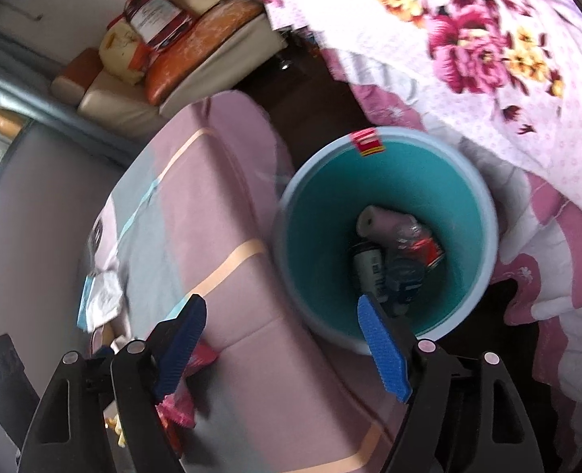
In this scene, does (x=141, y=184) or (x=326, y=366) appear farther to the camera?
(x=141, y=184)

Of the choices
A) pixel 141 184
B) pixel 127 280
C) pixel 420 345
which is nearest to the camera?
pixel 420 345

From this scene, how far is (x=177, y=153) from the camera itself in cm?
33.1

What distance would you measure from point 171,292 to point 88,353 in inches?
16.14

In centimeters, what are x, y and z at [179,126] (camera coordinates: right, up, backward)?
(-18.8, 18.6, -35.8)

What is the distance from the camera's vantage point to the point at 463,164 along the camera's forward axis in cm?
19.4

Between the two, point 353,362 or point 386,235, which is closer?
point 353,362

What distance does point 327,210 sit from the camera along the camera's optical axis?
335mm

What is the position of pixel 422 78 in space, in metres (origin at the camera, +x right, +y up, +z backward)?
(0.185, 0.217, -0.256)

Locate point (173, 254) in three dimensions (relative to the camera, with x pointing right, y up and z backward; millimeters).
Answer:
(-140, -22, -272)

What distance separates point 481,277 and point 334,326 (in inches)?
5.78

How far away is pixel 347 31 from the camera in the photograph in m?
0.293

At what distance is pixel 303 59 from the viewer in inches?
39.79

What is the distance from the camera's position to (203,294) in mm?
234

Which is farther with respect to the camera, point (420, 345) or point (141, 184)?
point (141, 184)

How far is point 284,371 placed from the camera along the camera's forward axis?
0.176 m

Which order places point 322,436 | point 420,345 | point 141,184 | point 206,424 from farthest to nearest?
point 141,184, point 206,424, point 322,436, point 420,345

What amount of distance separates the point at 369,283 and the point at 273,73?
1167 millimetres

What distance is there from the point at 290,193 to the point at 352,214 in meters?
0.144

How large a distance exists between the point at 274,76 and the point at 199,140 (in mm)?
1020

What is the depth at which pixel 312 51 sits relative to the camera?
710 mm

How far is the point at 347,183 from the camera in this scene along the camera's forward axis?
320 millimetres

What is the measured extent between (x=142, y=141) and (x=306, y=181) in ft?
3.418
